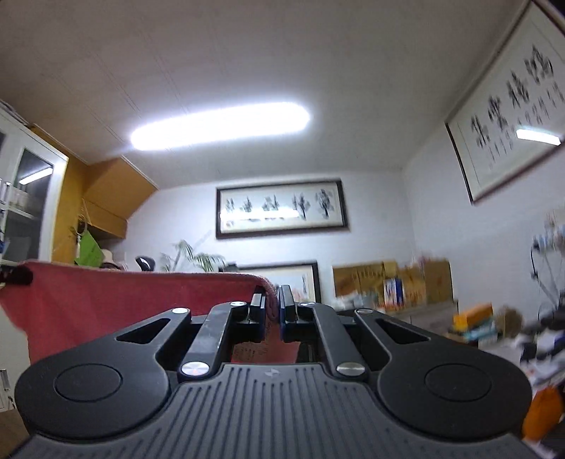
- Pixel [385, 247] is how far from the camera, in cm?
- approximately 220.6 centimetres
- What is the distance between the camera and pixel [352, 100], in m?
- approximately 1.447 metres
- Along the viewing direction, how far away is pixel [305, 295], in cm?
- approximately 214.0 centimetres
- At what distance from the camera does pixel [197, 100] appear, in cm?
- approximately 140.2 centimetres
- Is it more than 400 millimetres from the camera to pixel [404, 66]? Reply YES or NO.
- YES
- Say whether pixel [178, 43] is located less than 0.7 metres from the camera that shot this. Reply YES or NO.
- NO
